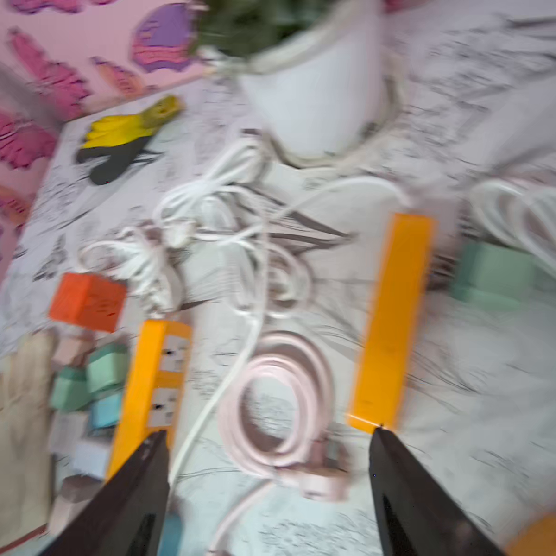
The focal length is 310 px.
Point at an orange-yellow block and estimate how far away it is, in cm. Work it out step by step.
Location: (392, 313)
Endpoints: (368, 432), (417, 215)
Span in pixels = √((417 − 368)² + (432 − 215)²) = 222 px
Real span ≈ 15.4 cm
Depth = focal length × real span / span in pixels = 310 × 15.4 / 222 = 21.5 cm
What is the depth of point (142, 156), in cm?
52.6
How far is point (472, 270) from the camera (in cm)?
23.6
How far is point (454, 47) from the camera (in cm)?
33.7
